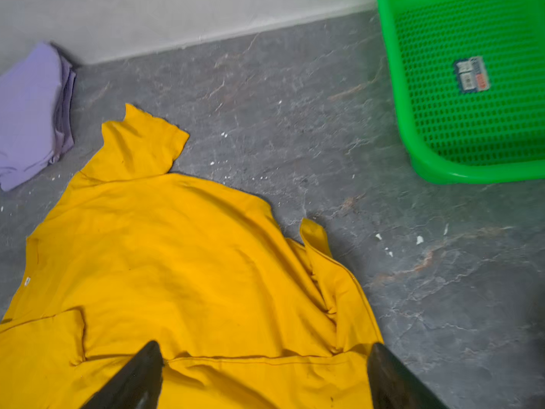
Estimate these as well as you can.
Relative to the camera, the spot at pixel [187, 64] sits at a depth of 518 mm.
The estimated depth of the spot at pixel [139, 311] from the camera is 379 mm.
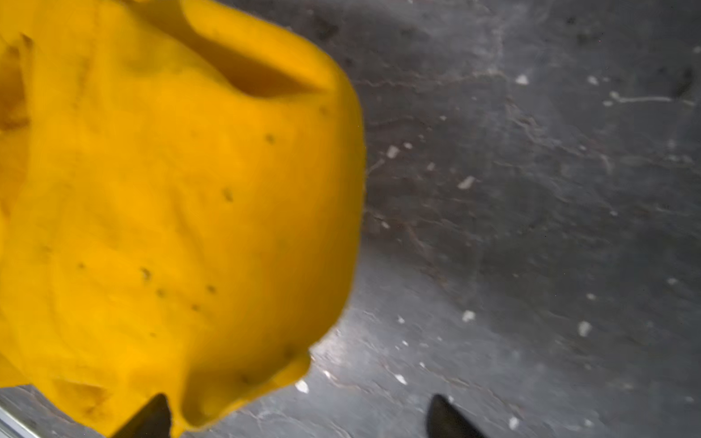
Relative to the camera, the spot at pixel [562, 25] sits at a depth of 142 mm.
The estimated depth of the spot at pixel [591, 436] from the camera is 163 mm.
